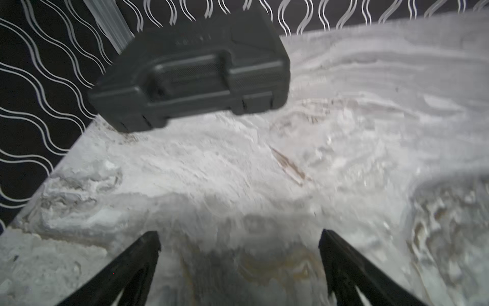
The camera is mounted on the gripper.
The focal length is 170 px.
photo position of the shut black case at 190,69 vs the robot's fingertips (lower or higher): Higher
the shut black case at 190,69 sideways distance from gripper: Left by 0.062 metres
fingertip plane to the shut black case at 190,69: 0.164 metres
